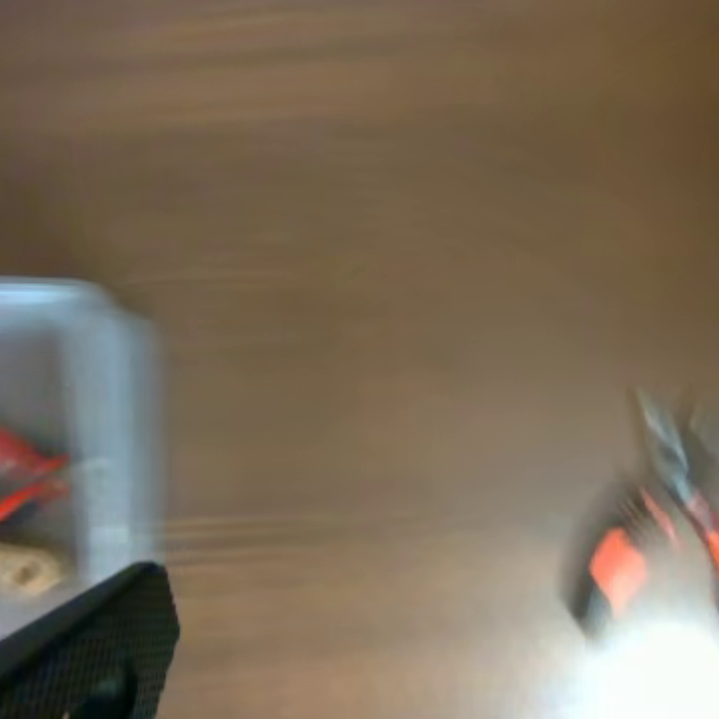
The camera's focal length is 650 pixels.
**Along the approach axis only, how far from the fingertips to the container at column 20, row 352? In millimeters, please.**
About 272 mm, forward only.

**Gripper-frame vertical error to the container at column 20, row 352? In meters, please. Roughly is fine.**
Go 0.08 m down.

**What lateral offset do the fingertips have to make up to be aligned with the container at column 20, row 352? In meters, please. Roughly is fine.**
Something like 0.25 m left.

